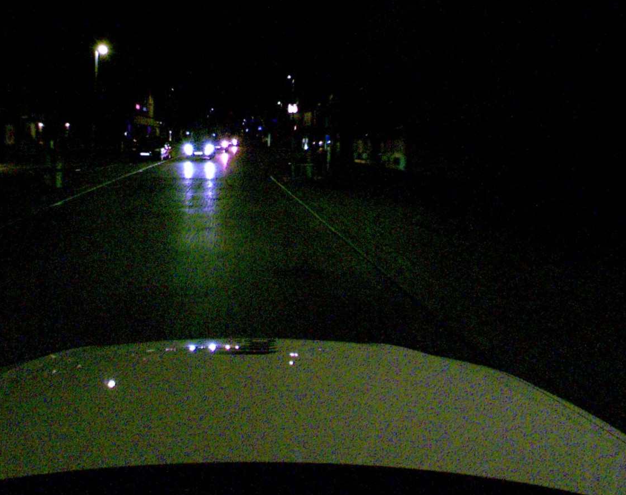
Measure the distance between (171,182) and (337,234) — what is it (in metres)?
10.5

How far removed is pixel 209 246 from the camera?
7727 mm

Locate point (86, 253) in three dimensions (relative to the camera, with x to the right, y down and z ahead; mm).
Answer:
(-2993, 133, 7006)

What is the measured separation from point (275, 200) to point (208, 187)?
3.87m

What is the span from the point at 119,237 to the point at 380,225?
4253 millimetres

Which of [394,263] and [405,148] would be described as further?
[405,148]

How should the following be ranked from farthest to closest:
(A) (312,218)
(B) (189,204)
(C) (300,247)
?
(B) (189,204) → (A) (312,218) → (C) (300,247)

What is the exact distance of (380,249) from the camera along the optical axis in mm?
7571

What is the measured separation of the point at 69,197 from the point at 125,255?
6990 mm

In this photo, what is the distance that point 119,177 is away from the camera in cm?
1941

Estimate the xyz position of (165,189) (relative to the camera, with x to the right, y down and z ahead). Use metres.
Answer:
(-4.28, -1.56, 15.46)

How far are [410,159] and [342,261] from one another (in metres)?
15.1

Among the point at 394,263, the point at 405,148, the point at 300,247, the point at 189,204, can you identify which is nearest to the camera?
the point at 394,263

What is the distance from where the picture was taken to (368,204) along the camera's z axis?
485 inches

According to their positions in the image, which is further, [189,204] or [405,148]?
[405,148]

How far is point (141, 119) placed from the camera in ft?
150

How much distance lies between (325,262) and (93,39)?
134 feet

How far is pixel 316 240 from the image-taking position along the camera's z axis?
8.39 m

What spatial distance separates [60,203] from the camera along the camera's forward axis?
1204 centimetres

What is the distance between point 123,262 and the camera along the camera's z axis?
6.66m

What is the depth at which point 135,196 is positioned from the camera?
13876mm

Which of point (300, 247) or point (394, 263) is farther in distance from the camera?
point (300, 247)

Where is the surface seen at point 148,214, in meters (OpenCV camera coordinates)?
(-3.27, -0.59, 10.61)
